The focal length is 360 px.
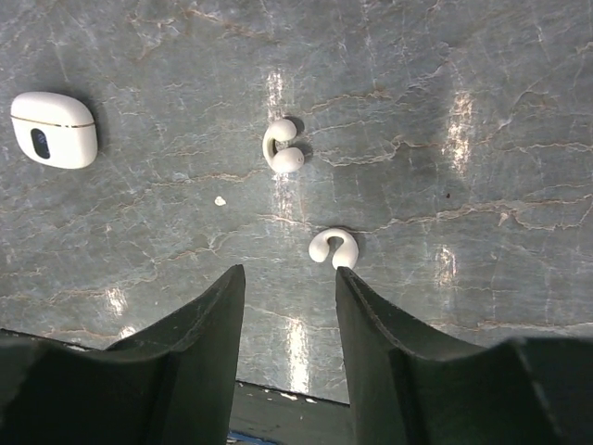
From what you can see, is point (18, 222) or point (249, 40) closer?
point (249, 40)

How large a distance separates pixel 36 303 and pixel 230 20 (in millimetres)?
304

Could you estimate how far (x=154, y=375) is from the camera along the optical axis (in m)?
0.051

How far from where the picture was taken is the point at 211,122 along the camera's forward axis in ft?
0.675

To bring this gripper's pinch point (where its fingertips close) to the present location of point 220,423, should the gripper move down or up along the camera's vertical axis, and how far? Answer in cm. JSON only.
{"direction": "down", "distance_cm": 3.3}

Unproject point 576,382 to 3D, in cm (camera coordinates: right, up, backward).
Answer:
(2.5, -1.4, -3.2)

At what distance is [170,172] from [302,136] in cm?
9.1

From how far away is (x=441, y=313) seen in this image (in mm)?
209

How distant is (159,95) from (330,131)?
102mm

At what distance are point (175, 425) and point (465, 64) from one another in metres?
0.172

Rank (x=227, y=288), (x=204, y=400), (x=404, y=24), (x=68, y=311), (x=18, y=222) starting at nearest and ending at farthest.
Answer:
(x=204, y=400)
(x=227, y=288)
(x=404, y=24)
(x=18, y=222)
(x=68, y=311)

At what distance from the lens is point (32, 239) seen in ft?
0.962

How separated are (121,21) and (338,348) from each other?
23.6 centimetres

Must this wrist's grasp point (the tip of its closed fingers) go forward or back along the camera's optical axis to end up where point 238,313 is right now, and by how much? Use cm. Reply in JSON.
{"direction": "back", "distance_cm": 2.3}

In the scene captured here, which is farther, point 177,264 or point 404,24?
point 177,264

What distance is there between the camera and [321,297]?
0.754ft

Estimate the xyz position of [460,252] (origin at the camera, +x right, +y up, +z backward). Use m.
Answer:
(0.088, -0.016, -0.192)

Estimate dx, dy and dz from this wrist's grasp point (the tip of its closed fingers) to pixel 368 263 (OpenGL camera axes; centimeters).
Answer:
(4.5, -0.3, -6.2)

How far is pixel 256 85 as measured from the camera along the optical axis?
0.623 feet

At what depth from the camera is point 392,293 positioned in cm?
21.4

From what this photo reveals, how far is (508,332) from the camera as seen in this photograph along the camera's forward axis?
202 millimetres

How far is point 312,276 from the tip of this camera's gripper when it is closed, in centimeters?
7.9

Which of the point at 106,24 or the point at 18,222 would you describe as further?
the point at 18,222

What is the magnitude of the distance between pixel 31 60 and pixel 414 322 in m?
0.270

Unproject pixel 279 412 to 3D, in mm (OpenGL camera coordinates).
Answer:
(-12, -148, -283)

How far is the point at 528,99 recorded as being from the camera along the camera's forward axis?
0.157 m

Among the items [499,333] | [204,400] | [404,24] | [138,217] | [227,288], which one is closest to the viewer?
[204,400]
